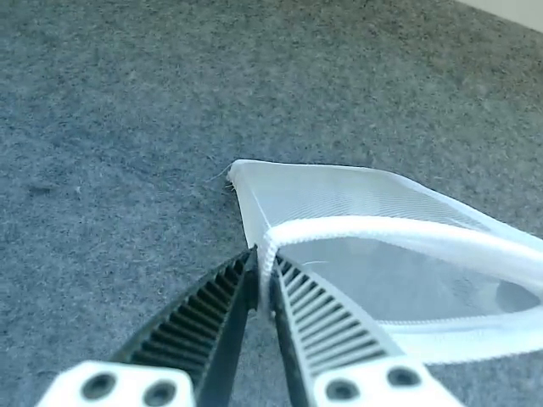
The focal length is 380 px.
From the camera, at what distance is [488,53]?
0.381 metres

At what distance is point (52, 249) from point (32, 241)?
0.62 inches

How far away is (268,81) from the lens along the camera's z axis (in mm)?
344

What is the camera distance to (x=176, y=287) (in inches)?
11.15

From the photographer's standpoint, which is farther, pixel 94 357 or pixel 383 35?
pixel 383 35

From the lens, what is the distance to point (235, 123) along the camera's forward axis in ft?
1.077

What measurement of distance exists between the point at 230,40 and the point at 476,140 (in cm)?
24.3

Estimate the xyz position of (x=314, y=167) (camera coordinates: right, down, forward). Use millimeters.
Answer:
(36, -31, 321)

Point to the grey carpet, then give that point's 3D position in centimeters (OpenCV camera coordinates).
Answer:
[103,127], at (-13.8, -6.3, 31.4)

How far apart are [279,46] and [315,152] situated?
0.361 ft

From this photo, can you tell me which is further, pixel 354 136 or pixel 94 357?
pixel 354 136

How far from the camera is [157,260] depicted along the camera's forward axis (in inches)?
11.31

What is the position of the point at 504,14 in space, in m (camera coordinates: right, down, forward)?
(0.241, -0.196, 0.396)

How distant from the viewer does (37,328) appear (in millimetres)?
265

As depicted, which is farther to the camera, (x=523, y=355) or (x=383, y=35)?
(x=383, y=35)

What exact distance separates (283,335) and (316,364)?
2.3cm

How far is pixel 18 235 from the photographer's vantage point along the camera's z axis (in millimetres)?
282

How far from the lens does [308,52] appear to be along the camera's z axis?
0.358m
